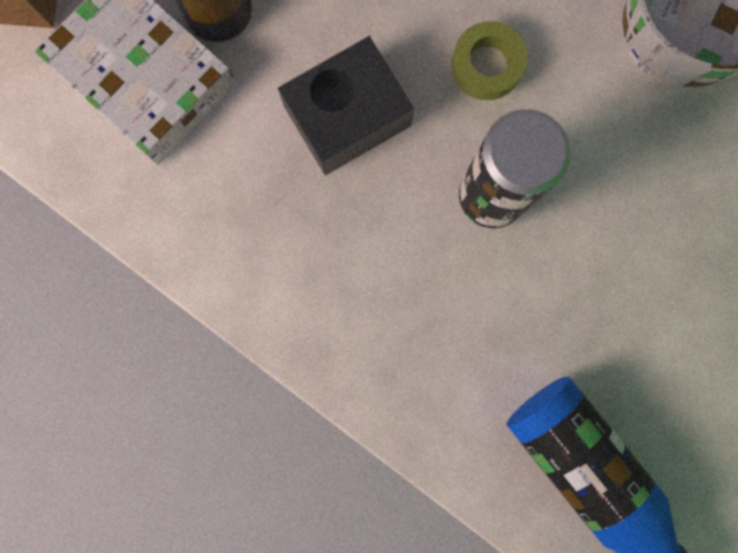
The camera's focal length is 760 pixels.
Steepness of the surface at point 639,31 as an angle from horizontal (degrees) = 83
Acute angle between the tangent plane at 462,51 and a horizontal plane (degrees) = 0
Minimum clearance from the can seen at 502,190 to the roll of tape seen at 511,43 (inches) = 2
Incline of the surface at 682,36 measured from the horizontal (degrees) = 0
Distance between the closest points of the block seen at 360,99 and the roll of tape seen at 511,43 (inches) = 2
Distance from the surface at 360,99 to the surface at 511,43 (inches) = 5
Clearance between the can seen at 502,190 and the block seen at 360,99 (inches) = 2
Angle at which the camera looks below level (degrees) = 84
